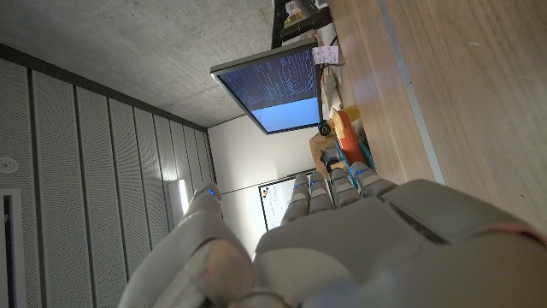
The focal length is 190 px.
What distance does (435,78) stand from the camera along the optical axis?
19.7 cm

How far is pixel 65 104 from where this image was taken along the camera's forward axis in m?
1.191

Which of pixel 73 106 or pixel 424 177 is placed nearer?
pixel 424 177

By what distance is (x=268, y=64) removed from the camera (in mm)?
640

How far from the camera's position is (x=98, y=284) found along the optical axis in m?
1.131

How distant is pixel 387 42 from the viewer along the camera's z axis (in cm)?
27.4

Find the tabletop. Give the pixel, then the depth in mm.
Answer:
(462,102), 170 mm

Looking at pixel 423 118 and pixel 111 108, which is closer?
pixel 423 118

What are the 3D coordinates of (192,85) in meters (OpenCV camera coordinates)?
(-0.739, -0.644, 1.713)

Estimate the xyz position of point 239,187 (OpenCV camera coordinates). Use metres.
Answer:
(-0.441, 0.283, 2.411)

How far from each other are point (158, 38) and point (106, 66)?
435mm

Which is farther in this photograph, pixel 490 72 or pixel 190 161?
pixel 190 161

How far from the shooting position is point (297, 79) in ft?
2.374

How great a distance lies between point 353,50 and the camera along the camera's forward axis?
17.15 inches

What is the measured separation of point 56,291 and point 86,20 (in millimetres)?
1282

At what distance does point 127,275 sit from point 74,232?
426mm

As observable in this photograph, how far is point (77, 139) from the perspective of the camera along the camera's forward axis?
1.206 m

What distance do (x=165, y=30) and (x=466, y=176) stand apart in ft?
4.910
